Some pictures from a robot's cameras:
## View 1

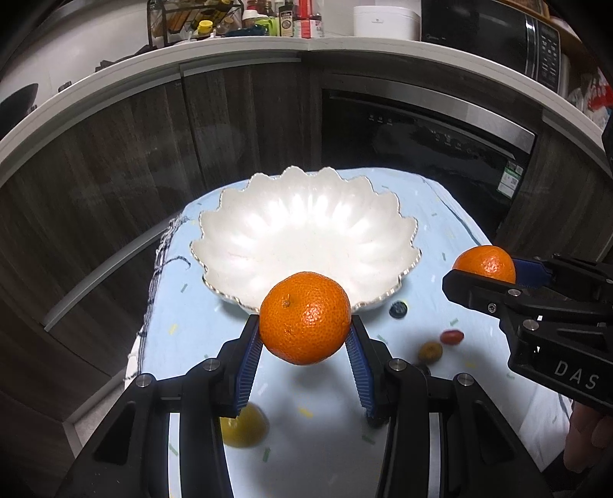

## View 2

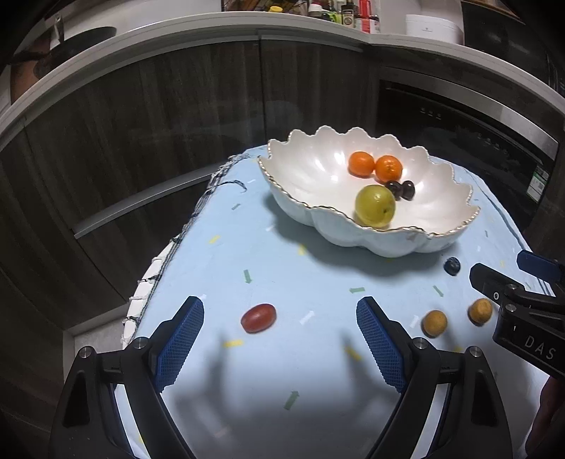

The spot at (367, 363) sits 5 inches from the camera.
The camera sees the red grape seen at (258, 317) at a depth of 6 inches.
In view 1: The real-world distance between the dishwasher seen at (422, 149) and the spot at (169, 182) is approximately 24 inches.
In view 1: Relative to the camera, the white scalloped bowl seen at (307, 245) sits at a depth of 14 inches.
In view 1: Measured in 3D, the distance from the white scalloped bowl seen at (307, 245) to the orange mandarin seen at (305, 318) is 10 inches.
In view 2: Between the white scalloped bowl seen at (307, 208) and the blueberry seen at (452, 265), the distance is 7 inches.
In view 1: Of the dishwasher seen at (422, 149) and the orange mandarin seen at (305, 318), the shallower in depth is the orange mandarin.
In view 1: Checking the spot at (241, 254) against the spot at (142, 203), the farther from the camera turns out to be the spot at (142, 203).
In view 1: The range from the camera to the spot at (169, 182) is 18 inches.
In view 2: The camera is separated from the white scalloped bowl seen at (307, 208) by 7 inches.
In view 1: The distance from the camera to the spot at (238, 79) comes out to 17 inches.
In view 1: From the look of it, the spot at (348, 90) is 20 inches from the camera.
